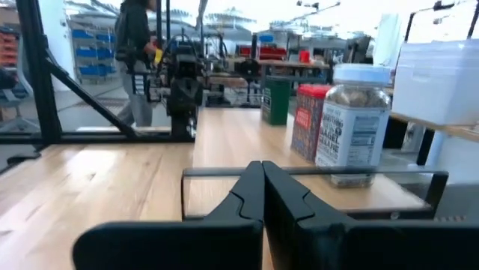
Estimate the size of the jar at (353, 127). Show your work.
Real span ≈ 8.8 cm
Opposite edges: (347, 166), (364, 64)
Apparent span = √((364 − 347)² + (166 − 64)²) = 103 px
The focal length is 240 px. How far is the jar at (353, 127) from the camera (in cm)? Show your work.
Depth = focal length × real span ÷ apparent span = 240 × 8.8 ÷ 103 = 20.5 cm
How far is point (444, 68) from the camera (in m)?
0.892
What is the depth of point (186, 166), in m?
0.589
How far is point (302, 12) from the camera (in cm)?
498.3
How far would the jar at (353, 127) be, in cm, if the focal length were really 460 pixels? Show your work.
Depth = focal length × real span ÷ apparent span = 460 × 8.8 ÷ 103 = 39.3 cm
